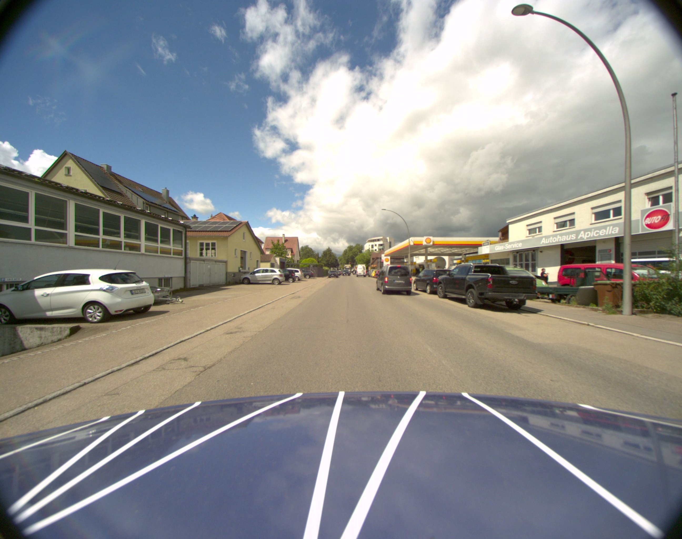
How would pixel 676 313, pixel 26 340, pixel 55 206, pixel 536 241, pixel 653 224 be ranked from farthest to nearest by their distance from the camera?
pixel 536 241
pixel 653 224
pixel 55 206
pixel 676 313
pixel 26 340

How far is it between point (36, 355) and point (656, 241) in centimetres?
2787

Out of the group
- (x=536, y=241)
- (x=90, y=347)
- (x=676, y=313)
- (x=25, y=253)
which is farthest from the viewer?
(x=536, y=241)

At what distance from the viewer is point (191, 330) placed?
6756mm

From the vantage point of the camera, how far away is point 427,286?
1541cm

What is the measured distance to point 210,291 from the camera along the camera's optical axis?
1641cm

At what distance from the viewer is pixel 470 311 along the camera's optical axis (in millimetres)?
9715

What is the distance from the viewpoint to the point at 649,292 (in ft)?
25.4

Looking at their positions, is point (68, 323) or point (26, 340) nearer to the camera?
point (26, 340)

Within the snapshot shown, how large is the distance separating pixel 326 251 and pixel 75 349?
74950 mm

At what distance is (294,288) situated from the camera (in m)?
20.3

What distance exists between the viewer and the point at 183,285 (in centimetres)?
1638

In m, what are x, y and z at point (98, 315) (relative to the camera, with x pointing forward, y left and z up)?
(6.70, 6.84, -1.21)

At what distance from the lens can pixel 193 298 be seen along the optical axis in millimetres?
13235

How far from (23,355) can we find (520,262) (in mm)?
34060

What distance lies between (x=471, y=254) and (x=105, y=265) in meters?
57.5

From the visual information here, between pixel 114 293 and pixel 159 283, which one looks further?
pixel 159 283

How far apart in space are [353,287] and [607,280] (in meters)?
15.7

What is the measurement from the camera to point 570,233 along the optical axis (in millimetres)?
19214

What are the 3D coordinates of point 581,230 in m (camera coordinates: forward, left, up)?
(19.27, -19.24, 3.36)

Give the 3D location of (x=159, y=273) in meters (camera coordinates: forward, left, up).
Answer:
(14.16, 10.84, -0.08)

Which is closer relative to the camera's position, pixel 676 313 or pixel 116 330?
pixel 116 330

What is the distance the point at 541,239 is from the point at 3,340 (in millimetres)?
31613
